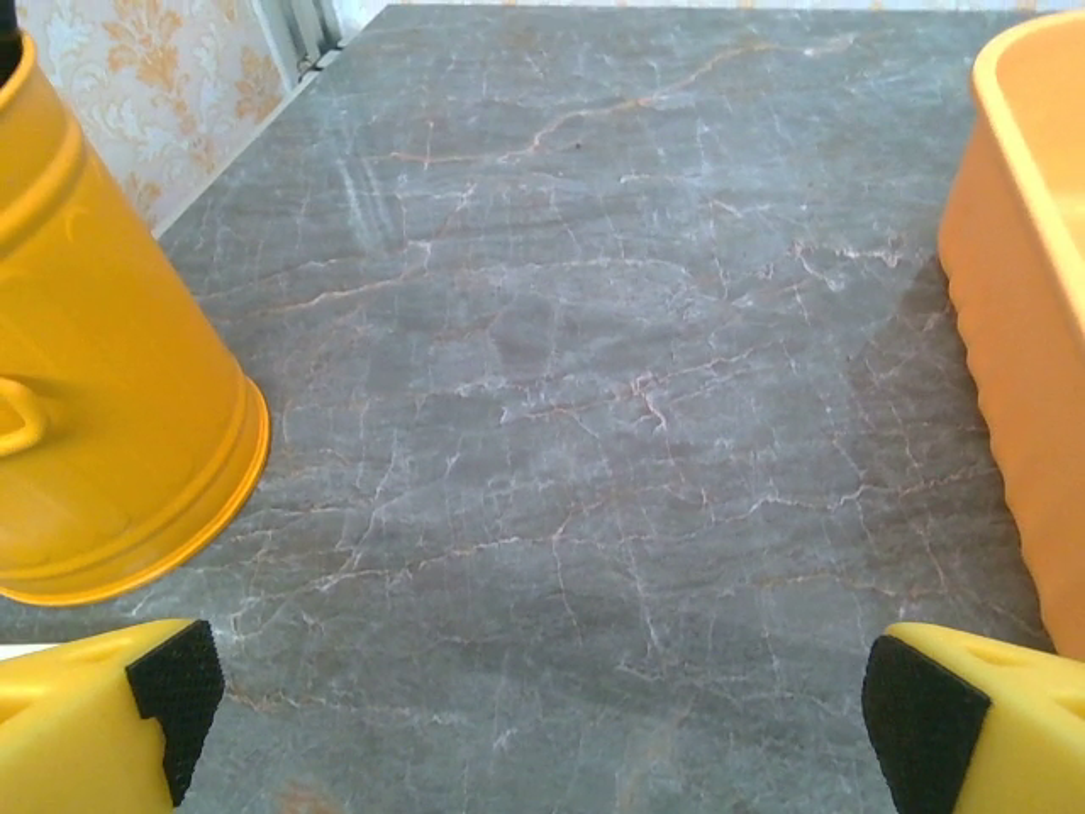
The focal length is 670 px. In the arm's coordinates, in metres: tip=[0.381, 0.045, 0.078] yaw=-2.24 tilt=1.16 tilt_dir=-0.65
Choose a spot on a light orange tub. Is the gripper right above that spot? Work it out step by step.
Light orange tub: at (1011, 241)
Where the gripper would land: (563, 767)
Error right in the picture ≈ 0.115 m
Error up in the picture ≈ 0.103 m
Picture right, in the arm's axes = (cos(yaw), sin(yaw)) = (cos(-2.24), sin(-2.24)) = (-0.620, -0.784)
Picture up, in the arm's axes = (-sin(yaw), cos(yaw)) = (0.784, -0.620)
Move = error right × picture right + error up × picture up = 0.115 × (-0.620, -0.784) + 0.103 × (0.784, -0.620) = (0.009, -0.154) m
New position = tip + move = (0.381, 0.045) + (0.009, -0.154) = (0.390, -0.109) m
Distance to move = √(0.009² + (-0.154)²) = 0.154 m
Lined up (within 0.02 m)? 0.154 ≥ 0.02, so no
